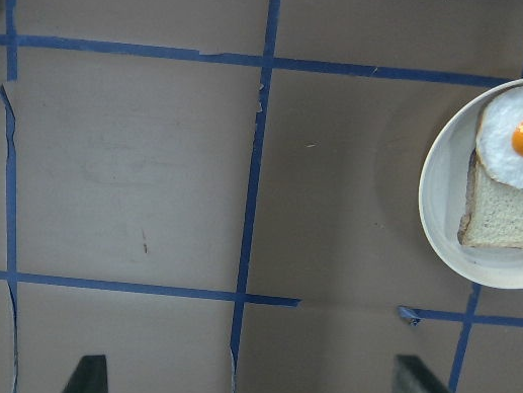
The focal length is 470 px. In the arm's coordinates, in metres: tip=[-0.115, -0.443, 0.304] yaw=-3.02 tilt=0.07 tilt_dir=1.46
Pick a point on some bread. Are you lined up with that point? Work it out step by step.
Bread: at (496, 221)
Spot straight below the gripper: (230, 198)
Error right in the picture ≈ 0.253 m
Error up in the picture ≈ -0.024 m
Picture right, in the arm's axes = (cos(yaw), sin(yaw)) = (cos(-3.02), sin(-3.02)) = (-0.993, -0.121)
Picture up, in the arm's axes = (-sin(yaw), cos(yaw)) = (0.121, -0.993)
Move = error right * picture right + error up * picture up = 0.253 * (-0.993, -0.121) + (-0.024) * (0.121, -0.993) = (-0.254, -0.007) m
Target = tip + move = (-0.115, -0.443) + (-0.254, -0.007) = (-0.369, -0.450) m
Distance to move = sqrt((-0.254)^2 + (-0.007)^2) = 0.254 m
Lined up (within 0.02 m)? 0.254 >= 0.02, so no
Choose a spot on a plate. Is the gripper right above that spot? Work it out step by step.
Plate: at (496, 267)
Spot straight below the gripper: (230, 198)
Error right in the picture ≈ 0.262 m
Error up in the picture ≈ -0.073 m
Picture right, in the arm's axes = (cos(yaw), sin(yaw)) = (cos(-3.02), sin(-3.02)) = (-0.993, -0.121)
Picture up, in the arm's axes = (-sin(yaw), cos(yaw)) = (0.121, -0.993)
Move = error right * picture right + error up * picture up = 0.262 * (-0.993, -0.121) + (-0.073) * (0.121, -0.993) = (-0.269, 0.041) m
Target = tip + move = (-0.115, -0.443) + (-0.269, 0.041) = (-0.384, -0.402) m
Distance to move = sqrt((-0.269)^2 + 0.041^2) = 0.272 m
Lined up (within 0.02 m)? 0.272 >= 0.02, so no
